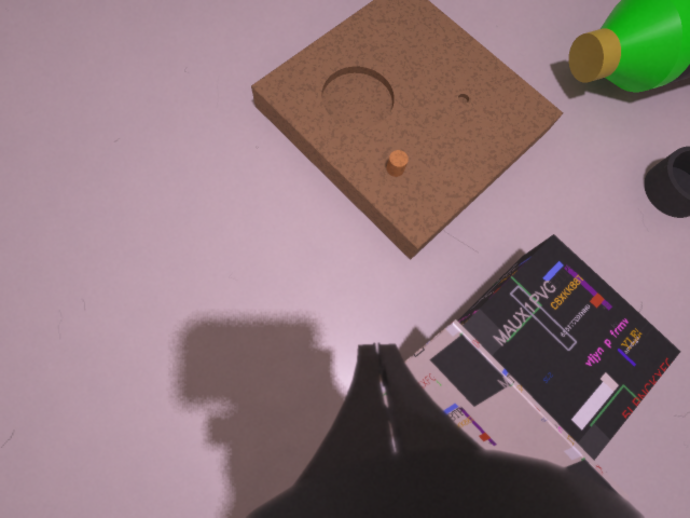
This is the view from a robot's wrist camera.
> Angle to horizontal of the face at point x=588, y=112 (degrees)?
Roughly 0 deg
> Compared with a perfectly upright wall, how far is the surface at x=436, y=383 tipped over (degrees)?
Roughly 35 deg
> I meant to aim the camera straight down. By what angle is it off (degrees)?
Roughly 18 deg
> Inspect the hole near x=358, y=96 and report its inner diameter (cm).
Roughly 5 cm
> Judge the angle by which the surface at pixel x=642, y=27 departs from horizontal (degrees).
Roughly 35 deg
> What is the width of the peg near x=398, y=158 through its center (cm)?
Roughly 1 cm
